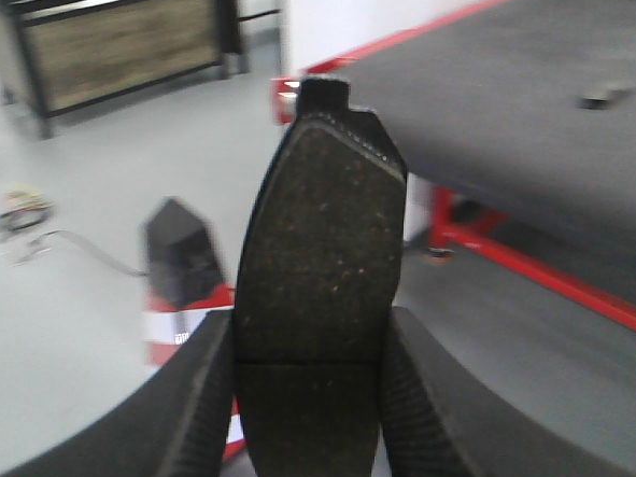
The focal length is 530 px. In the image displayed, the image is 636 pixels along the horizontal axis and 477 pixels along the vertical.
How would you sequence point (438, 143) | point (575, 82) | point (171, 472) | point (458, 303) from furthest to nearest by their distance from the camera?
point (458, 303) → point (575, 82) → point (438, 143) → point (171, 472)

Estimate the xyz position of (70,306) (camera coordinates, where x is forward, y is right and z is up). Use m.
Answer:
(1.703, -0.791, -0.216)

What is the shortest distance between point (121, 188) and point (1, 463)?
4.123ft

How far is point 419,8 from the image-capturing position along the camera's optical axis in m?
1.265

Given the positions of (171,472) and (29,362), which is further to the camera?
(29,362)

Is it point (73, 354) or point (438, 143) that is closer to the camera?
point (438, 143)

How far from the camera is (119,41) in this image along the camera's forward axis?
8.908 feet

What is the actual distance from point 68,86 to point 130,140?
1.387 ft

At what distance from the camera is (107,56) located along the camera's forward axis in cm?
271.0

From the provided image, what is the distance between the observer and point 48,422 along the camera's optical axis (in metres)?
1.365

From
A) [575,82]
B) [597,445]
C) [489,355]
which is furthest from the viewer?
[489,355]

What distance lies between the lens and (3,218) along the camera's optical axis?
81.82 inches

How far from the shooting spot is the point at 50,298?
1733mm

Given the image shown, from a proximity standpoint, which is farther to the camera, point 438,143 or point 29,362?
point 29,362

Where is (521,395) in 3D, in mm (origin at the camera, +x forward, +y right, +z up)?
(1397, 519, -401)

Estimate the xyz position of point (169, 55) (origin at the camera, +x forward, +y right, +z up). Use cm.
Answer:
(294.5, -83.7, 103.2)

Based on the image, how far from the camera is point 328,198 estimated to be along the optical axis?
0.114 m

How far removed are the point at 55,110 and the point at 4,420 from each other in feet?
5.874

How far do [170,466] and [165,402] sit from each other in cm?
1.6

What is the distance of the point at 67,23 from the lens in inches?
98.36

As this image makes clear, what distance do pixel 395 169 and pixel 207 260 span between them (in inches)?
33.18

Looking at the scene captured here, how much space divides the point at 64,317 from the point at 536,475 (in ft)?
5.937

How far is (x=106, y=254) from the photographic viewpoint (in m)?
1.909
